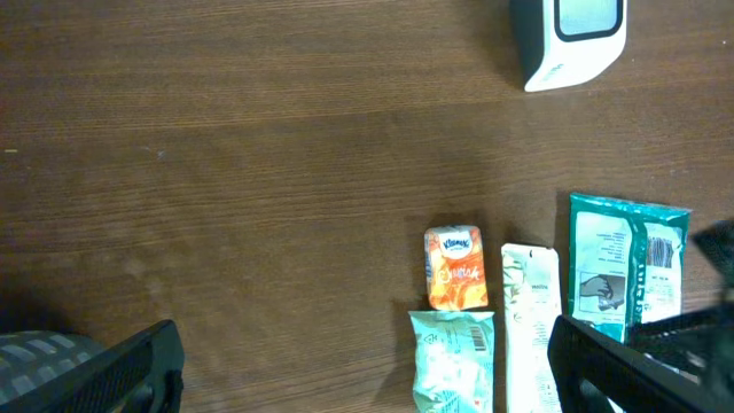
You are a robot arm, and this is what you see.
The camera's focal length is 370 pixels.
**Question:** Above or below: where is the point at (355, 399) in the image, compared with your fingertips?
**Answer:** below

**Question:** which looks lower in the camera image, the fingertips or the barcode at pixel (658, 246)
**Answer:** the fingertips

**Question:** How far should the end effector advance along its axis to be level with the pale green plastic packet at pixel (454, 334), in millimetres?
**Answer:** 187 mm

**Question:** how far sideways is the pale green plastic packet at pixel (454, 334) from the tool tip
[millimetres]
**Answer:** 80 mm to the right

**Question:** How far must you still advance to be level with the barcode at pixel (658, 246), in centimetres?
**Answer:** 26.5 cm

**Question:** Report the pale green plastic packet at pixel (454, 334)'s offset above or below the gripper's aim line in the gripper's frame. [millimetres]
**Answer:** 185 mm down

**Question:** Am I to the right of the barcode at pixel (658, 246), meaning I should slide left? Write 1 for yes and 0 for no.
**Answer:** 0

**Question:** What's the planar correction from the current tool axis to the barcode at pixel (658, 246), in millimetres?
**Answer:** 310 mm to the right; 138 mm down

